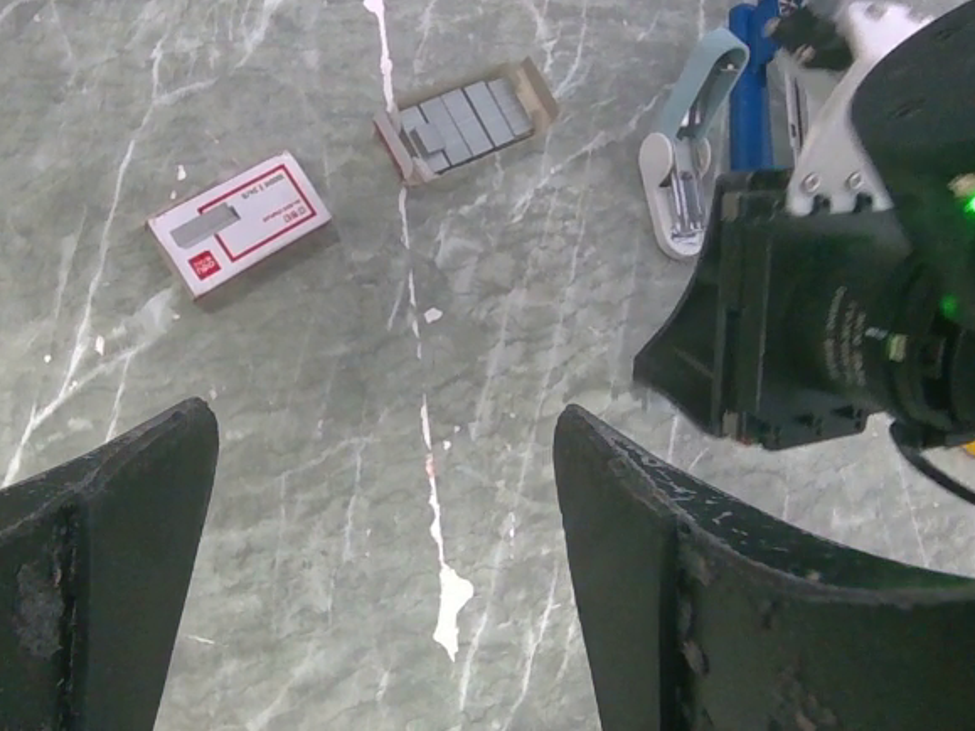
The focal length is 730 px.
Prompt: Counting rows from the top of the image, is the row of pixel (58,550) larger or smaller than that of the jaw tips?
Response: larger

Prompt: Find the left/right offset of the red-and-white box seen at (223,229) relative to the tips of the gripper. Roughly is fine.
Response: left: 0.07 m

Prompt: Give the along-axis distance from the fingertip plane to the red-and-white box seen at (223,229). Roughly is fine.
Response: 0.14 m

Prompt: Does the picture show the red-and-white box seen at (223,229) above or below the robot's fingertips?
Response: above

